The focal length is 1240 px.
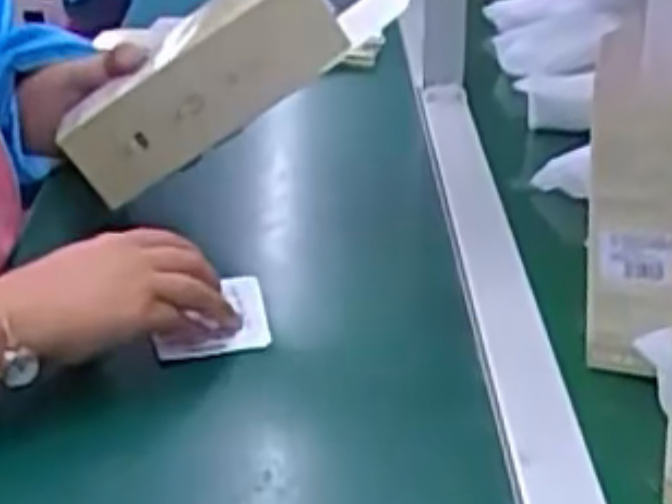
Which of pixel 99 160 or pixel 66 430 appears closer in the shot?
pixel 66 430

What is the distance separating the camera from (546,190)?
3.517 feet

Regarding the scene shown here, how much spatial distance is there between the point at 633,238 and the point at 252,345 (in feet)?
0.790

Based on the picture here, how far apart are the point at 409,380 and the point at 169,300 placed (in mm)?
155

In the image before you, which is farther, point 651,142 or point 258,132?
point 258,132

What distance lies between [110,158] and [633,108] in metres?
0.359

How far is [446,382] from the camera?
751 millimetres

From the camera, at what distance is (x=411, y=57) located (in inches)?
49.34

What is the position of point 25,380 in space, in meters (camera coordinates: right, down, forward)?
(-0.164, 0.068, 0.667)

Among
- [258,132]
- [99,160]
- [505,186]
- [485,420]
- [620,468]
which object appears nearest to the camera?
[620,468]

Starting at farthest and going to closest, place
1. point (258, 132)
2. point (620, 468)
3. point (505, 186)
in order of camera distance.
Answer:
point (505, 186), point (258, 132), point (620, 468)

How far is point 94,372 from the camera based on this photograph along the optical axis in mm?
706

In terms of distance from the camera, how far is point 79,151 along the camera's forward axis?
85.7cm

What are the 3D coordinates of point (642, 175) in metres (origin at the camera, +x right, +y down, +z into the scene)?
(0.172, -0.043, 0.688)

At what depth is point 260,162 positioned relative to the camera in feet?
3.126

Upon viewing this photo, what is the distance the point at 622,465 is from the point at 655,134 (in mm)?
186

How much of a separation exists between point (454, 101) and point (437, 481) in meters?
0.630

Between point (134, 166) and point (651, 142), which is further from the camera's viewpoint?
point (134, 166)

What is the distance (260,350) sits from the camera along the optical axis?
760mm

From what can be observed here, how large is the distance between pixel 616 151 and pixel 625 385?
0.452 ft

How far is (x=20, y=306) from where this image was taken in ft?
2.268

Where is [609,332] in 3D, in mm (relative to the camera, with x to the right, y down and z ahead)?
(163, 48, 729)

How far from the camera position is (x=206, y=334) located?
2.440 feet
